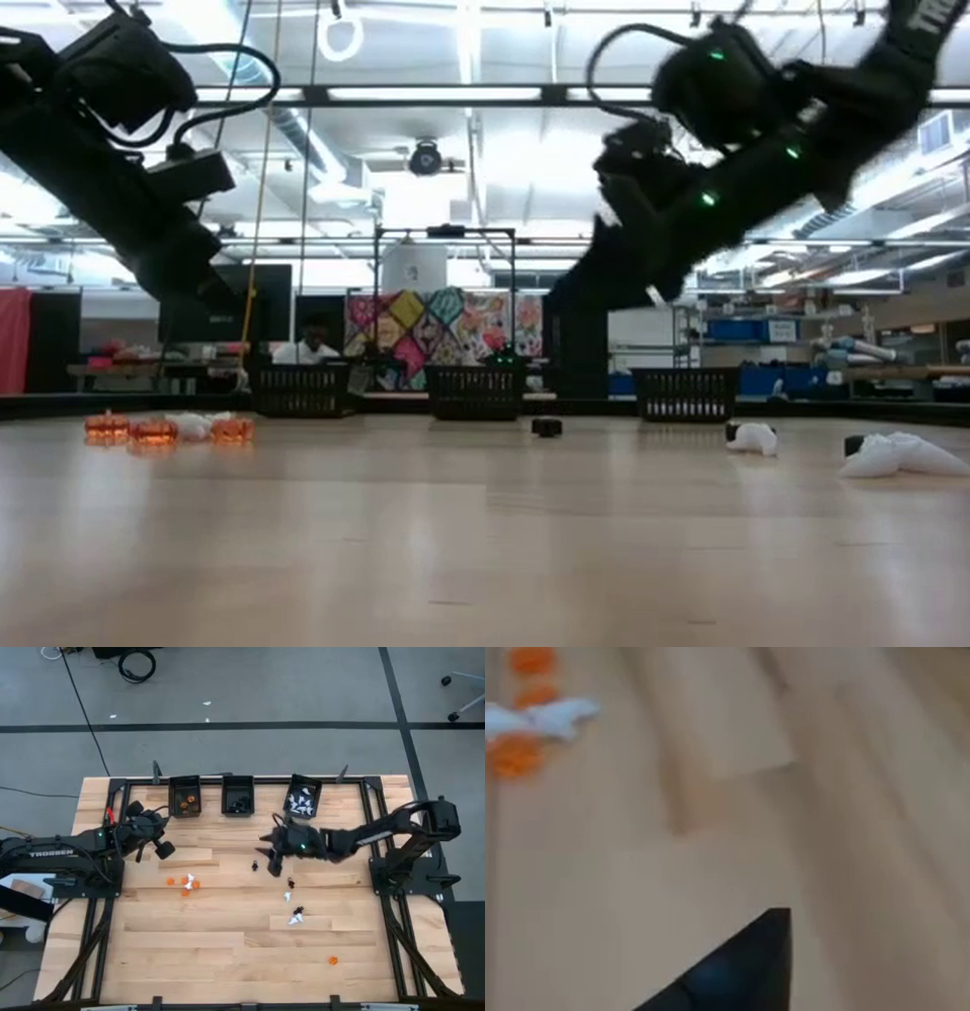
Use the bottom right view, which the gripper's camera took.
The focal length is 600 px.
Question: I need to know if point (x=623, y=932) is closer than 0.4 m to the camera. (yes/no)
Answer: Yes

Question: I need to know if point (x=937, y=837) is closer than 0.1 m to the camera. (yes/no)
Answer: No

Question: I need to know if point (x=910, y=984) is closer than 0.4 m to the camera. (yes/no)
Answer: Yes

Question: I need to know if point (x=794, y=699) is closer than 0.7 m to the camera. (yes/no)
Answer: Yes

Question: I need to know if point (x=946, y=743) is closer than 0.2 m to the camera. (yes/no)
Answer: No

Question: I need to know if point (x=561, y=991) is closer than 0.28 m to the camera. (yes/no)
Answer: Yes

